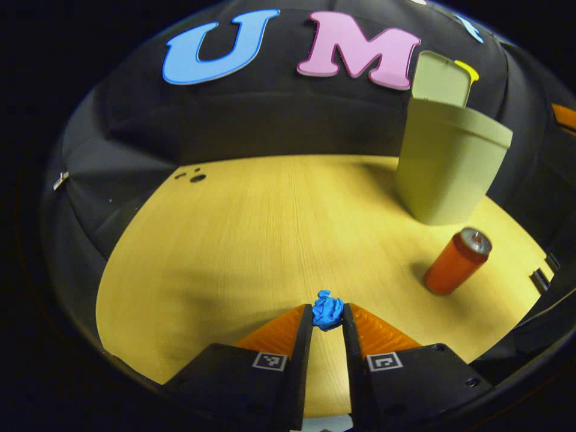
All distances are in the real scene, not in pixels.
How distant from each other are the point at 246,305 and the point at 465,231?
0.967 ft

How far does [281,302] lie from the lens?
22.0 centimetres

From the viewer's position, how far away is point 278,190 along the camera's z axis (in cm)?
42.9

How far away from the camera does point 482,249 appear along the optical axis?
0.13m

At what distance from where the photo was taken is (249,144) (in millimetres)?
547

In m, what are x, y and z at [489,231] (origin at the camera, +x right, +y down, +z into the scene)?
(0.493, 0.043, 0.275)

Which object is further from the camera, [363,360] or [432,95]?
[432,95]

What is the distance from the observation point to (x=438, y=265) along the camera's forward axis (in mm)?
187

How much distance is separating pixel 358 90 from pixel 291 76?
0.639 feet

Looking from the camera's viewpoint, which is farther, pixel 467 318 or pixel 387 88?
pixel 387 88

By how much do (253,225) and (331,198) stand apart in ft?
0.58

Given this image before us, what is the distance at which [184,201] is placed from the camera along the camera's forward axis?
413 millimetres

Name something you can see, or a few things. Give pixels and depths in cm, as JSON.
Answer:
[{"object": "pop can", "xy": [456, 261], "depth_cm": 15.4}]

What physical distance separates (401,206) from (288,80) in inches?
18.01

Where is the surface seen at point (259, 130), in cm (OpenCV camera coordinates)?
(-9.3, -28.0, 50.8)

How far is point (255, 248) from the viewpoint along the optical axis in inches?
11.58

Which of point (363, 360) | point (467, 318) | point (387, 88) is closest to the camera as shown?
point (363, 360)

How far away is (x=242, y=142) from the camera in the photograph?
536mm
